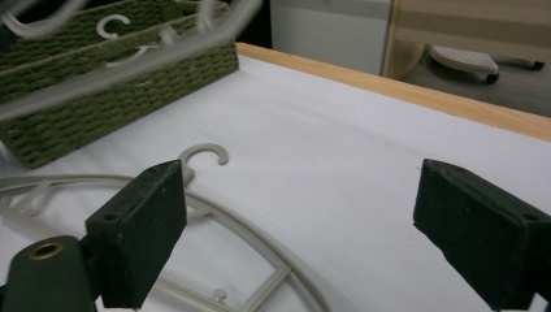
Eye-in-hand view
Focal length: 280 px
Question: how far is it the spot at (x=79, y=212) to the spot at (x=358, y=125)
In metres, please.
Answer: 0.352 m

Question: how far is it the spot at (x=243, y=284) to the spot at (x=142, y=38)
In metres, please.
Answer: 0.367 m

Question: how far is it the spot at (x=332, y=211) to the spot at (x=513, y=90)
In metres, please.
Answer: 1.748 m

Question: The spot at (x=79, y=212) and the spot at (x=358, y=125): which is further from the camera?
Answer: The spot at (x=358, y=125)

Question: The spot at (x=142, y=38) or the spot at (x=153, y=207): which one is nearer the camera?
Answer: The spot at (x=153, y=207)

Question: distance from camera to the spot at (x=513, y=90)? In metres, please.
Answer: 1.481 m

Question: Which is farther away in this picture, the spot at (x=332, y=211) or the spot at (x=243, y=284)?
Answer: The spot at (x=332, y=211)

